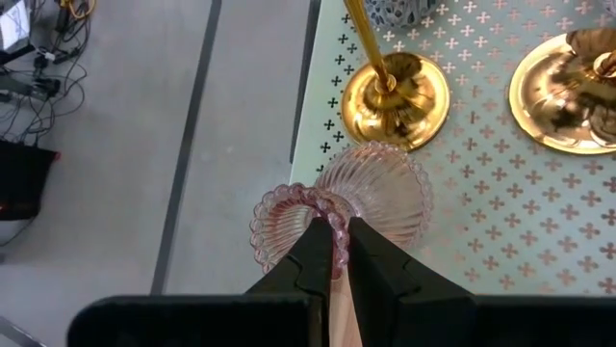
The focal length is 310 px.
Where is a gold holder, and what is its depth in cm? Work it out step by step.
Pixel: (397, 92)
Edges: (354, 74), (444, 77)
Size in the image = sqrt((444 - 354)^2 + (77 - 74)^2) = 90 px
Physical size ≈ 5.4 cm
Depth = focal length * physical size / size in the image = 310 * 5.4 / 90 = 18.6 cm
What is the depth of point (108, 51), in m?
2.061
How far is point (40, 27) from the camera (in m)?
2.318
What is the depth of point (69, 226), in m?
1.944
